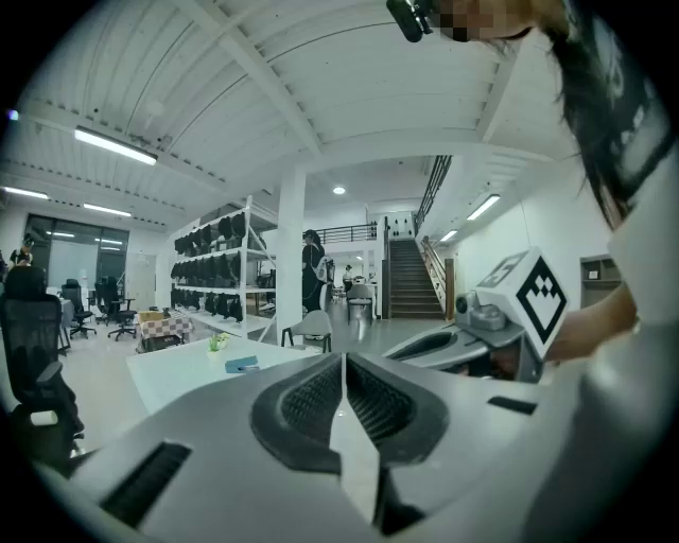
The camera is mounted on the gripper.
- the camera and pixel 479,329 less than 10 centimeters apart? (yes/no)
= no
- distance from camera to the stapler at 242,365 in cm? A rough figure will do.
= 50
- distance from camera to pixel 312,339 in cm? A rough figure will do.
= 220
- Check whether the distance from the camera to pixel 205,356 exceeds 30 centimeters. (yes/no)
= yes
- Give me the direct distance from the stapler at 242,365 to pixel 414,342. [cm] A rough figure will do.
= 62
